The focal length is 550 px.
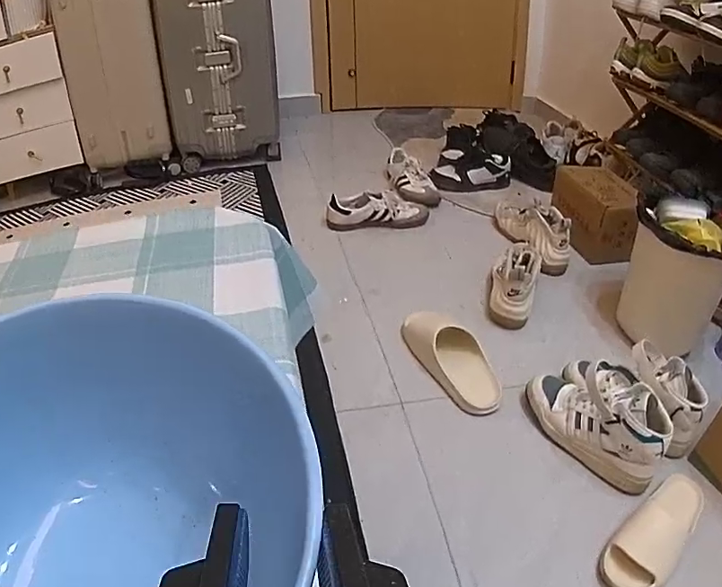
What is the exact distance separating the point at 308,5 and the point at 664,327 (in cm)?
188.2

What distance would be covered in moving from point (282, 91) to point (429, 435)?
1880 millimetres

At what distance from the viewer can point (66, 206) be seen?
1712 millimetres

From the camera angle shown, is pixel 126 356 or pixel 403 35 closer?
pixel 126 356

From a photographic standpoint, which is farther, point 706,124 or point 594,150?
point 594,150

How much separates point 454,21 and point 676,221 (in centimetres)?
173.0

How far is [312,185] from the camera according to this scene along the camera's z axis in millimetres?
1778

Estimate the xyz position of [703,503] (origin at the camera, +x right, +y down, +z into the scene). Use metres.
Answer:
(0.658, 0.349, 0.828)

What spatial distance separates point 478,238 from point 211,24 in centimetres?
107.0

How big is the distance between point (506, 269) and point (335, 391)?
1.571 ft

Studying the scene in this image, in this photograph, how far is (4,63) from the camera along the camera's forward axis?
1.460 metres

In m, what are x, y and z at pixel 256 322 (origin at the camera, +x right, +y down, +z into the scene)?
(-0.087, 0.024, 0.454)

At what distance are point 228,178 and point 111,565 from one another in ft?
5.754

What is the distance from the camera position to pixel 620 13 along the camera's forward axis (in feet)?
4.655

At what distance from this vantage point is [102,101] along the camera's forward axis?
166.1 cm

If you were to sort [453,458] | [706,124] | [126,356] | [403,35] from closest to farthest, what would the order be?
[126,356] → [453,458] → [706,124] → [403,35]

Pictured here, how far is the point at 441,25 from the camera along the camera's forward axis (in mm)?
2333

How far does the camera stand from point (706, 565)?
74.4 centimetres

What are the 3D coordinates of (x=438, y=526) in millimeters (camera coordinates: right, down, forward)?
(133, 365, 818)

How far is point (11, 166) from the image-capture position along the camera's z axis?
1691mm

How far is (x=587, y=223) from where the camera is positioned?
145.6 cm

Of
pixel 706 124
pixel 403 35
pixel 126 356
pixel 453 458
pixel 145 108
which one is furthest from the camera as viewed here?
pixel 403 35

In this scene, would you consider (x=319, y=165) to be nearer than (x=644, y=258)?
No
